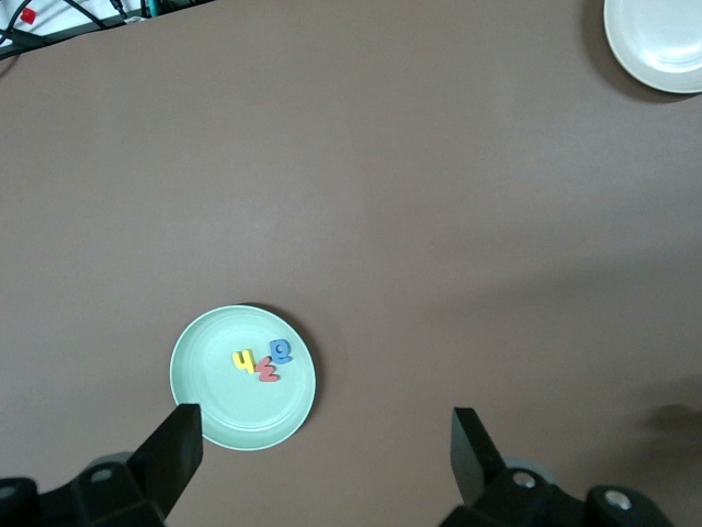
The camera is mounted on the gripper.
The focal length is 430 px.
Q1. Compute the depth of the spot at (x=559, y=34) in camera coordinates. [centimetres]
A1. 51.5 cm, roughly.

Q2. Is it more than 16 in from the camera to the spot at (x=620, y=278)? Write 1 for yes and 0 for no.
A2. 1

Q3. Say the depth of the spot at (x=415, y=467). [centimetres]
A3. The spot at (x=415, y=467) sits about 58.0 cm away.

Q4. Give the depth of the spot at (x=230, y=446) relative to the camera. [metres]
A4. It's 0.573 m away.

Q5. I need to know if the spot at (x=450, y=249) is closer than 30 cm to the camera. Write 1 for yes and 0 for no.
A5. 0

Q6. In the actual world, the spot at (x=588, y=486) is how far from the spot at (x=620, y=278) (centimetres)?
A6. Around 28.1 cm, point to point.

